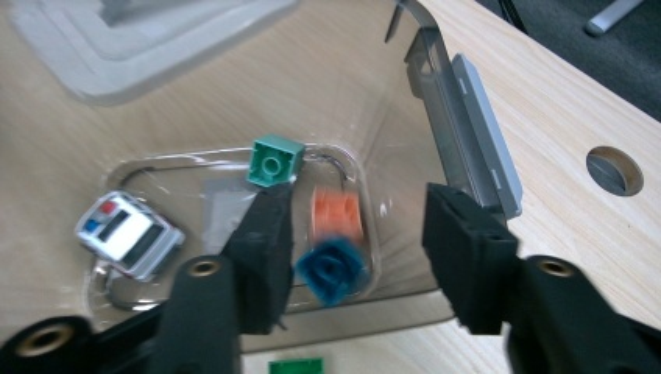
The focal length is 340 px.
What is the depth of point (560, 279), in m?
0.062
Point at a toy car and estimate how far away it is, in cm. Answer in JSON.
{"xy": [127, 234], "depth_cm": 19.6}
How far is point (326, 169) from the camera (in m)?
0.271
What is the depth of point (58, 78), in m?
0.280
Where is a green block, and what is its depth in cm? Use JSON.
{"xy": [276, 158], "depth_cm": 23.9}
